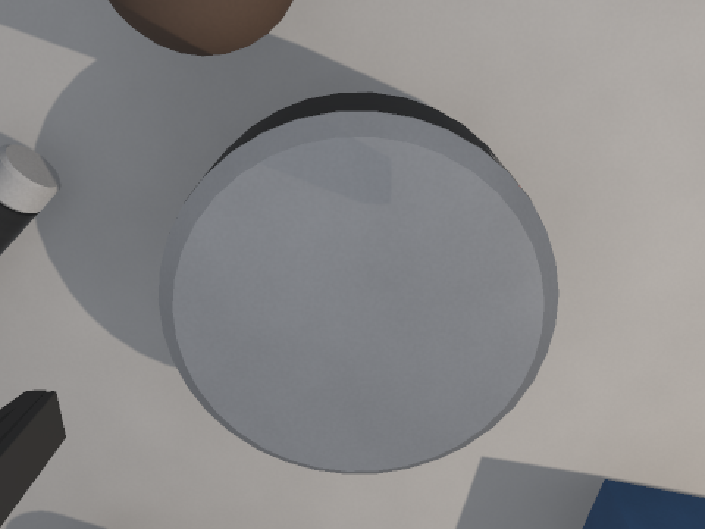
* **deeper of the spot at (x=676, y=440) and the can located at (x=359, y=285):** The spot at (x=676, y=440).
* **the spot at (x=366, y=363) depth (from camera):** 14.5 cm.
* **the spot at (x=187, y=391) camera range:** 18.9 cm.
* **measured distance the spot at (x=654, y=75) to the can located at (x=359, y=285):** 8.5 cm.
* **measured distance the spot at (x=366, y=363) to the spot at (x=693, y=188):** 9.3 cm.
* **lens-to-spot at (x=238, y=185) distance:** 13.0 cm.
* **the spot at (x=693, y=188) camera depth:** 16.5 cm.
* **the spot at (x=654, y=75) distance to camera:** 15.6 cm.
